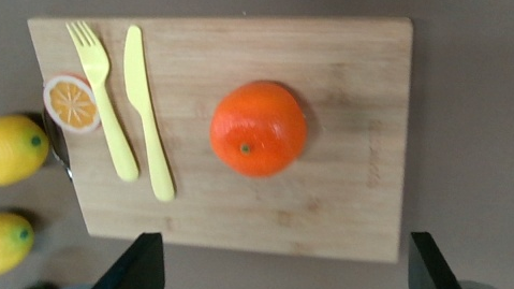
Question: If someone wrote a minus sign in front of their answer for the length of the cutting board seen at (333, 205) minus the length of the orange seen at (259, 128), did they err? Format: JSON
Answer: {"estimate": "yes"}

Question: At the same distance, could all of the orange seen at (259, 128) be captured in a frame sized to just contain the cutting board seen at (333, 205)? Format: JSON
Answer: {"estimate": "yes"}

